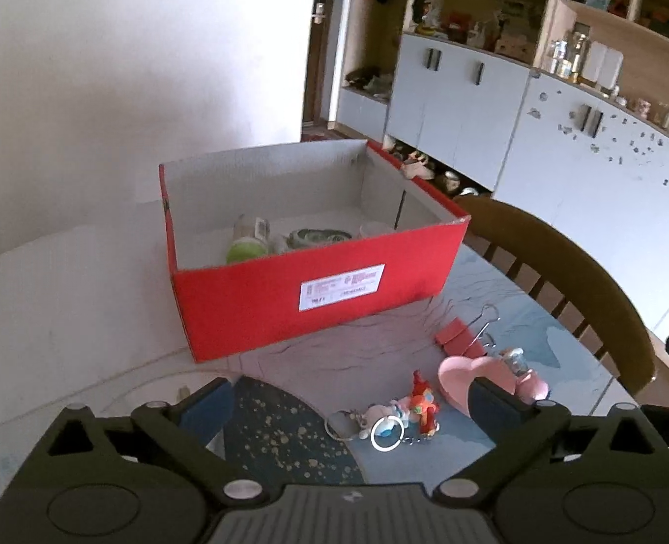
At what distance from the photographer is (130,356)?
29.2cm

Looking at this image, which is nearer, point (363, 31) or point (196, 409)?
point (196, 409)

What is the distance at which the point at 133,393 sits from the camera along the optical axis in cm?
26.4

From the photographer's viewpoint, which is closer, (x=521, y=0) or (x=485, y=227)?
(x=485, y=227)

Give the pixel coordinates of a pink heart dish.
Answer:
(464, 378)

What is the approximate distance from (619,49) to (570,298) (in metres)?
1.790

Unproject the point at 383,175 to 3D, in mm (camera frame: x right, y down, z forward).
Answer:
(59, -120, 444)

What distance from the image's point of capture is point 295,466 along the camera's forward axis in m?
0.237

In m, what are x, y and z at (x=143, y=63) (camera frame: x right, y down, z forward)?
(-0.540, -0.590, 0.809)

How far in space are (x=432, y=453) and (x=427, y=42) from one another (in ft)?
7.572

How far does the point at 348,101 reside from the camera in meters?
2.656

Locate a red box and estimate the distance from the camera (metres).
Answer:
[306,280], 0.283 metres

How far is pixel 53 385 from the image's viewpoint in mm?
252

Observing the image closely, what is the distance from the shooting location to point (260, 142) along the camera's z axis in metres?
1.207

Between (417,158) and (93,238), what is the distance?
7.415 ft

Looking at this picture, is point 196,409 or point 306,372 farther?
point 306,372

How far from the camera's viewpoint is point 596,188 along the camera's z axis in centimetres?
138.5

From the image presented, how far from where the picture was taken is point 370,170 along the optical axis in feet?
1.533

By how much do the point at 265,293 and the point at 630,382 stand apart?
455mm
